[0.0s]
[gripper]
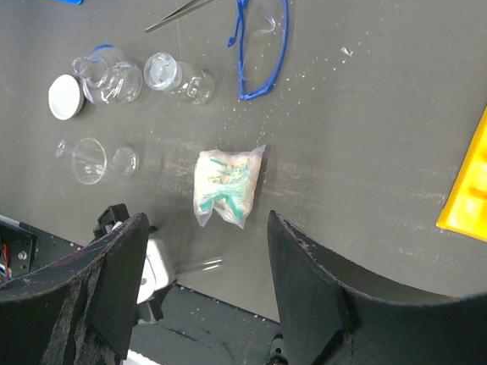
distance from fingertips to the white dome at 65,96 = 432 millimetres
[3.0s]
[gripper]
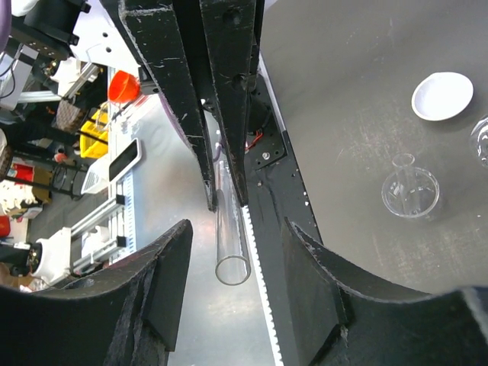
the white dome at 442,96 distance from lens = 377 millimetres
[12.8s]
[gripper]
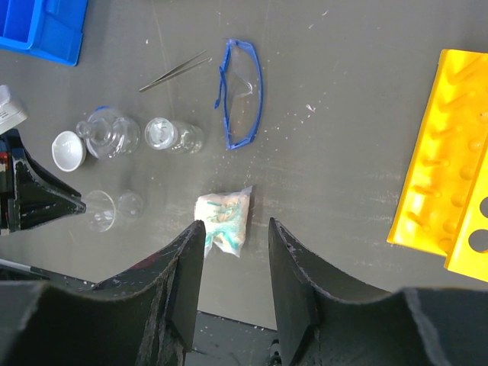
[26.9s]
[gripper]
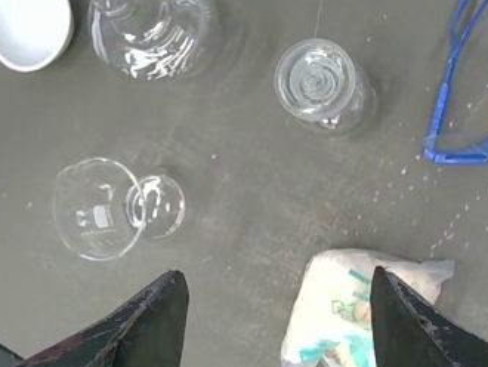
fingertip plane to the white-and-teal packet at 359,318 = 79 millimetres
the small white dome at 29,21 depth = 386 millimetres
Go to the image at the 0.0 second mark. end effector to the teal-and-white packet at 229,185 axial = 146 millimetres
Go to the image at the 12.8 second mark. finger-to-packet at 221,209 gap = 260 millimetres
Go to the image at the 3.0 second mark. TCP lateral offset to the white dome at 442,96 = 258 millimetres to the right
